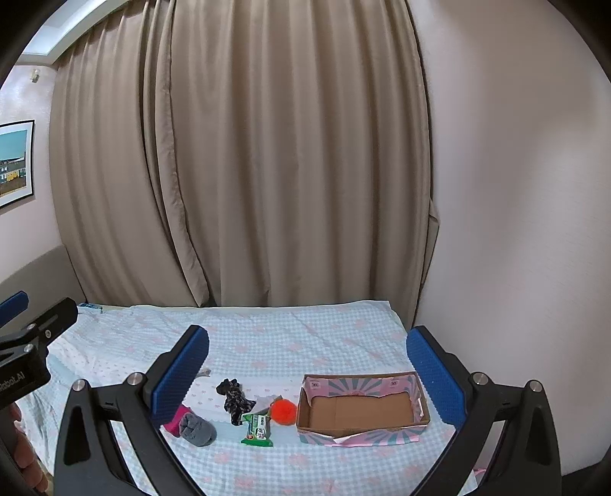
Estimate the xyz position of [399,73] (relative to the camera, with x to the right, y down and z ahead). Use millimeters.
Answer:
(363, -722, 650)

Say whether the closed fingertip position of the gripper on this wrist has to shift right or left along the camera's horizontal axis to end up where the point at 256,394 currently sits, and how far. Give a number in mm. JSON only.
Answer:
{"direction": "left", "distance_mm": 142}

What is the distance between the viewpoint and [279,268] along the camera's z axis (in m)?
1.011

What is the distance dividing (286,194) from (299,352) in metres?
0.599

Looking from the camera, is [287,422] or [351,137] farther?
[351,137]

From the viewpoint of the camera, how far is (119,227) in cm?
91.1

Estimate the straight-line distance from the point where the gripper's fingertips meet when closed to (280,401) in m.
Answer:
0.519

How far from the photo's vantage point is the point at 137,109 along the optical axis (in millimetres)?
670

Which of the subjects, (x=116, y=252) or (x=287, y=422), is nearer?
(x=287, y=422)

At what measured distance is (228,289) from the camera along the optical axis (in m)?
1.023

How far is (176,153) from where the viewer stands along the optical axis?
2.701 ft

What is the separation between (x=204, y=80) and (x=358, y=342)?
1.199 metres

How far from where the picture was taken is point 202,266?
103.2cm

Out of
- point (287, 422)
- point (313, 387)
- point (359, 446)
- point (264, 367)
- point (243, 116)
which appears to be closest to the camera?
point (359, 446)

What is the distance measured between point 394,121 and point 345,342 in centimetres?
84.9

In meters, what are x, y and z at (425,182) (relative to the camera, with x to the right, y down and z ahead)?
(0.472, -0.301, 0.807)

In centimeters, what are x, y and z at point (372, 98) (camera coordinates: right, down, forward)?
(25.9, -62.9, 73.7)

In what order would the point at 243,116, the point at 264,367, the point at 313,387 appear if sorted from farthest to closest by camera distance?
1. the point at 243,116
2. the point at 264,367
3. the point at 313,387

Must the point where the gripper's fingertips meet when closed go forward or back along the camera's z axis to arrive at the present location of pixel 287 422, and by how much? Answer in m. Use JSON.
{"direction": "forward", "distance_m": 0.360}

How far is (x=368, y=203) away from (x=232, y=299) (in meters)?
0.730

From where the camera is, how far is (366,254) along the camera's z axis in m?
0.998

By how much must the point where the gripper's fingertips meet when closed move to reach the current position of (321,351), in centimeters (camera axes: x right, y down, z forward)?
(5.1, 27.3, 61.4)

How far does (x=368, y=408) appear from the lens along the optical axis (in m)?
0.524

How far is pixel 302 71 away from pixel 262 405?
1.113 meters

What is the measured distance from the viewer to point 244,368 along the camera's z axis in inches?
26.66

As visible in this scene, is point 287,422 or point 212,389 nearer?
point 287,422

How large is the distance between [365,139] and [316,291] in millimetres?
677
